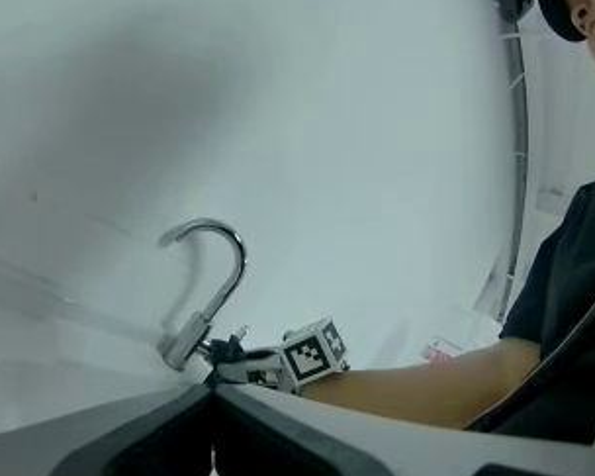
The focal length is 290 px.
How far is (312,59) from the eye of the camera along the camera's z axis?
540 mm

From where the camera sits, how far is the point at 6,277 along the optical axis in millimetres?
284

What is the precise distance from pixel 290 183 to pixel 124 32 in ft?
1.32

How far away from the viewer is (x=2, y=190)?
0.856 ft

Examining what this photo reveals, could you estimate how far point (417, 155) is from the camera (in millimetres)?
913

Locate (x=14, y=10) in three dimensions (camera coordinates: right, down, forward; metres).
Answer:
(-0.327, -0.298, 0.202)

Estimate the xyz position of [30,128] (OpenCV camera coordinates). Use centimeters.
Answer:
(-33.5, -15.0, 26.7)

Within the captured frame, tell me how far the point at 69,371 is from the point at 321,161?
2.013 ft

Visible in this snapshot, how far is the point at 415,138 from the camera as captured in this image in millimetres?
879

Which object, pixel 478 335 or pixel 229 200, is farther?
pixel 478 335

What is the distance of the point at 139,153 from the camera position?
38.6 centimetres

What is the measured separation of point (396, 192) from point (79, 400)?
901 millimetres

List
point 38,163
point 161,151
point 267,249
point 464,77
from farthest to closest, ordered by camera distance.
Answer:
1. point 464,77
2. point 267,249
3. point 161,151
4. point 38,163

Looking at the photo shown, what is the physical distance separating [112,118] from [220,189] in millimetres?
216

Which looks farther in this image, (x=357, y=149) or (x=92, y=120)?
(x=357, y=149)

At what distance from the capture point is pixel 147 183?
1.339ft

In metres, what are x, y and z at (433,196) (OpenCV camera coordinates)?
(0.488, -0.143, 1.067)

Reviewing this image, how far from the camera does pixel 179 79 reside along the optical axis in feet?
1.28

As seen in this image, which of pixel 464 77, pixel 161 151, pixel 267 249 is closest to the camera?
pixel 161 151

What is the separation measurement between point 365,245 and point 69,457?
847 millimetres

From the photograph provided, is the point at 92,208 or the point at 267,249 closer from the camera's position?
the point at 92,208

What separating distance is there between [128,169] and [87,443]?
0.41 meters

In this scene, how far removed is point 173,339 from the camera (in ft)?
1.73
